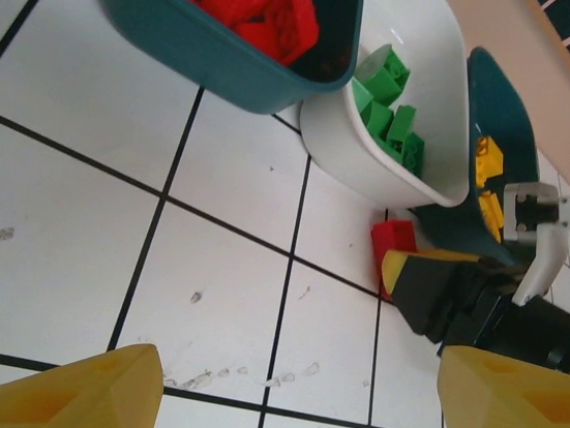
Now determine: the surface at (x=201, y=0) or the surface at (x=58, y=308), which is farther from the camera?
a: the surface at (x=201, y=0) b: the surface at (x=58, y=308)

a

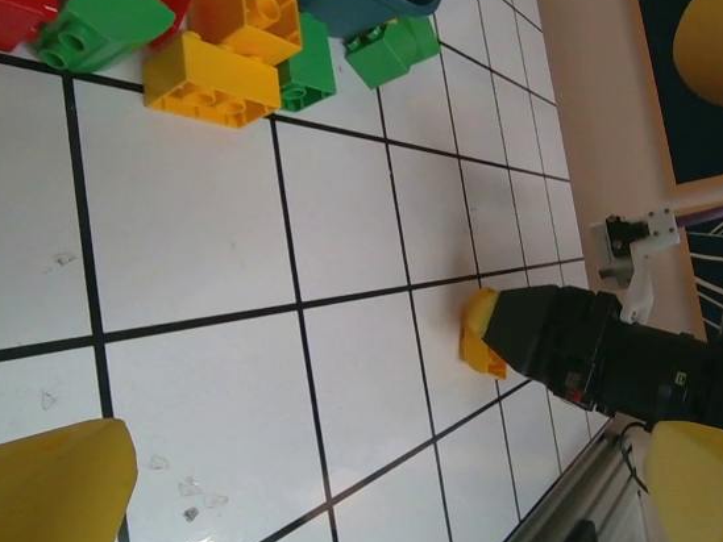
Now determine: the surface at (x=694, y=465) or the surface at (x=656, y=307), which is farther from the camera?
a: the surface at (x=694, y=465) b: the surface at (x=656, y=307)

b

